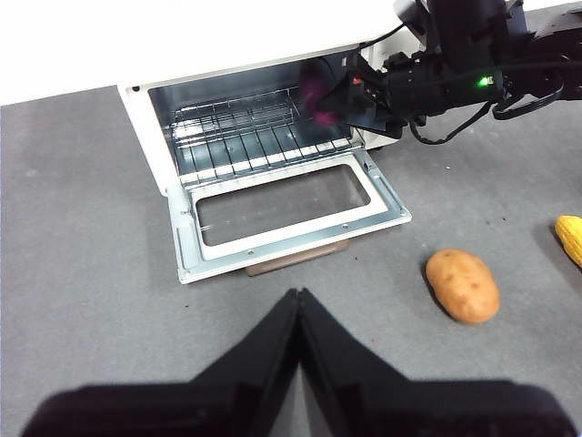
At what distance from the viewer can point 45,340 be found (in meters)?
0.475

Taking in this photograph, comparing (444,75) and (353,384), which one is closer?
(353,384)

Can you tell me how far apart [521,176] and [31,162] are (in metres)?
0.770

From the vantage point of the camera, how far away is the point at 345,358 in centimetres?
8.6

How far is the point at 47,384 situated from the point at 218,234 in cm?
25.5

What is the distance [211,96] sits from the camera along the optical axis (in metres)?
0.677

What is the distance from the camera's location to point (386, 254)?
21.19 inches

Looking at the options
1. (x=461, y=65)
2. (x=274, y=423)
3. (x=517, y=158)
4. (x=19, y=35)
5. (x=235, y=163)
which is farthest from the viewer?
(x=19, y=35)

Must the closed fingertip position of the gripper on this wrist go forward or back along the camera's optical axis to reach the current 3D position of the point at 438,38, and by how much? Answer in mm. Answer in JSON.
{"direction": "forward", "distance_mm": 261}

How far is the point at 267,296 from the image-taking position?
50.5 centimetres

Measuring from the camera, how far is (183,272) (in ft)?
1.542

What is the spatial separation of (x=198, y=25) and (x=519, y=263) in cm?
49.8

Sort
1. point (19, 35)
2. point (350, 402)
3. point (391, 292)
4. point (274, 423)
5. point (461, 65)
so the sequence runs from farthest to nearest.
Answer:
point (19, 35) → point (391, 292) → point (461, 65) → point (274, 423) → point (350, 402)

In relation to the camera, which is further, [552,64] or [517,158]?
[517,158]

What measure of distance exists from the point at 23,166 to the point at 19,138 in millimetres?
79

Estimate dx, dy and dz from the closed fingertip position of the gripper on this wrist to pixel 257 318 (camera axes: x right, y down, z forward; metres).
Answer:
(-0.049, 0.088, 0.365)

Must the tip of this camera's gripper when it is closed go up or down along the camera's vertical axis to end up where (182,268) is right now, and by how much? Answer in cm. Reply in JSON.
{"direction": "down", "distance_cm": 2.7}

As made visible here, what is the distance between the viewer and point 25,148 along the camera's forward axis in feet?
2.290

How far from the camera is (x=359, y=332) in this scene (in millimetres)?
471

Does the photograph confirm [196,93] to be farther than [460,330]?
Yes

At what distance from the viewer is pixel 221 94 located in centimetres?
67.9

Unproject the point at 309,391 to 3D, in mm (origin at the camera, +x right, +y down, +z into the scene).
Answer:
(3, 44, 105)

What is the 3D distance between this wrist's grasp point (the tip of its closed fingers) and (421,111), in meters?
0.371

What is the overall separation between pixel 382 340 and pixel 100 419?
1.452 ft

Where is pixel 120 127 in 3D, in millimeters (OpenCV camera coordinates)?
(-311, -161, 727)

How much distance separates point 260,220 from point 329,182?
0.124 m

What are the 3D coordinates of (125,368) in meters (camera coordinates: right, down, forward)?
(-0.189, 0.163, 0.454)
